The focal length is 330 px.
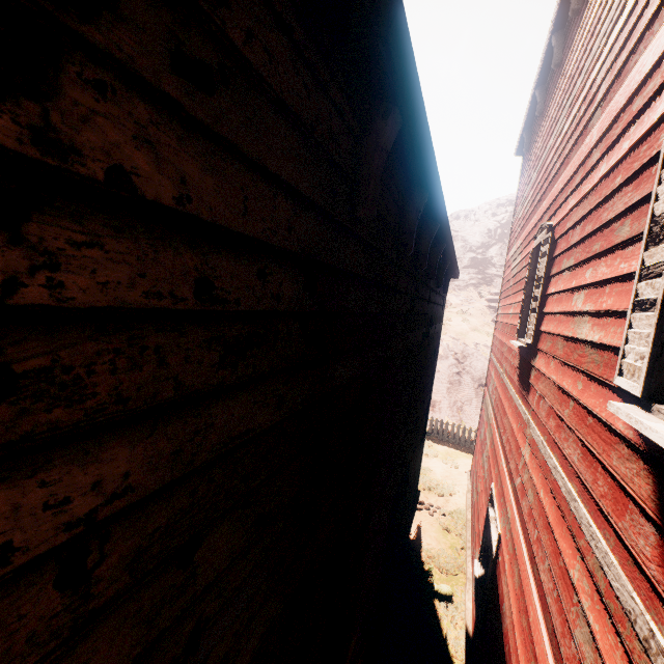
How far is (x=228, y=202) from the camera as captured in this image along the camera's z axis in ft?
2.83

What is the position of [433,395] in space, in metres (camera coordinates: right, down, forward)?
(5.72, 3.61, 18.78)

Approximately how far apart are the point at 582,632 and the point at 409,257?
2859 millimetres

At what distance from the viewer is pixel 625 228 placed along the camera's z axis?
206cm

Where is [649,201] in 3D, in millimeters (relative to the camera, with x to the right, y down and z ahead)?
(1749, -716, 1826)

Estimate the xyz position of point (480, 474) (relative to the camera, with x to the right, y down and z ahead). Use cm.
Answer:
(347, 332, 773)

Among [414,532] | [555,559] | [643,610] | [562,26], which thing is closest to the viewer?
[643,610]

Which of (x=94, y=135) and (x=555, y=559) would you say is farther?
(x=555, y=559)

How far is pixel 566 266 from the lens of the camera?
3.22m

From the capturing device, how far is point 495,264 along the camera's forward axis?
37750mm

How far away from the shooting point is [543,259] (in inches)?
164

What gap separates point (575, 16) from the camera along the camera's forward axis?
4766 millimetres

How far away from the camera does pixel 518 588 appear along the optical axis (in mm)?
3164

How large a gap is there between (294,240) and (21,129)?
0.79 meters

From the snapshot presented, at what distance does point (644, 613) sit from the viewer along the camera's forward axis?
1.31m

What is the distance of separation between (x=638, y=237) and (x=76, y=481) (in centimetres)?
267

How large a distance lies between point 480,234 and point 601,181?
44.2 meters

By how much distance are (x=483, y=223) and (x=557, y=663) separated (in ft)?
158

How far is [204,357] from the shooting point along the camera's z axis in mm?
868

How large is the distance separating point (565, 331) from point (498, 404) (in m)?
4.16

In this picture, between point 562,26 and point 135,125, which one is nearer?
point 135,125

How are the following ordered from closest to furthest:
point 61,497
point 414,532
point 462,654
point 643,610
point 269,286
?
point 61,497, point 269,286, point 643,610, point 462,654, point 414,532

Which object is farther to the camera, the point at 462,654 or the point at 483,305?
the point at 483,305
